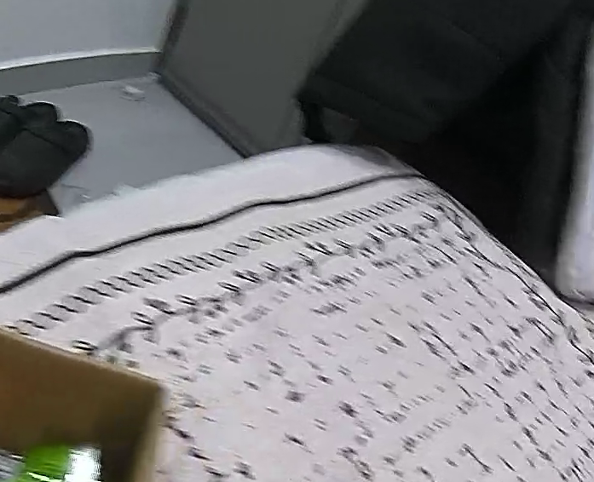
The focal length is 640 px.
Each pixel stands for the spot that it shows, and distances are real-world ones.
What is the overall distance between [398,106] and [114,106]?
0.993 metres

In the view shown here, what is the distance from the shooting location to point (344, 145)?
23.94 inches

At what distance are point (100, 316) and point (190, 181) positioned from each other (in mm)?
155

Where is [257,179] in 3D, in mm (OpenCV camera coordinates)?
(-30, -49, 495)

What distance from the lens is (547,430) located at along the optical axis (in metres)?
0.408

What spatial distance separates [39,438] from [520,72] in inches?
18.70

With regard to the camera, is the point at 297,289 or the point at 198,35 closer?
the point at 297,289

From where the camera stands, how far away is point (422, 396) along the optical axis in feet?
1.268

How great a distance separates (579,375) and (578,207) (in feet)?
0.496

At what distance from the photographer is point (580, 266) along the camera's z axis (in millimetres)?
516

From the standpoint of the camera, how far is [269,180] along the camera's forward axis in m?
0.500

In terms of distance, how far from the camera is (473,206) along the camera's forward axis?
58.1cm

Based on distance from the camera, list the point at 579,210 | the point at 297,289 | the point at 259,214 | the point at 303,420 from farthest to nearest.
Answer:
the point at 579,210
the point at 259,214
the point at 297,289
the point at 303,420

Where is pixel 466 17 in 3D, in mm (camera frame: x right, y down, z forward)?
(145, -198, 514)

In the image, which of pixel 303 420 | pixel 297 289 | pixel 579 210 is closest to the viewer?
pixel 303 420

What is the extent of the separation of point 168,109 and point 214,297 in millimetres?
1147

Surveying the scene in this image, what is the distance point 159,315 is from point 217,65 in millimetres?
1156

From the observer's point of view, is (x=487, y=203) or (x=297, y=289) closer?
(x=297, y=289)

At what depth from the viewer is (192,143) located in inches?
54.30

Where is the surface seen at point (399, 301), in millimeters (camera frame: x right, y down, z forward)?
(73, 42, 450)

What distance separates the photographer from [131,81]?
1499 millimetres

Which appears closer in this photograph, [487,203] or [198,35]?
[487,203]

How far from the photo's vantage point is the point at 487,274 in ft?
1.666
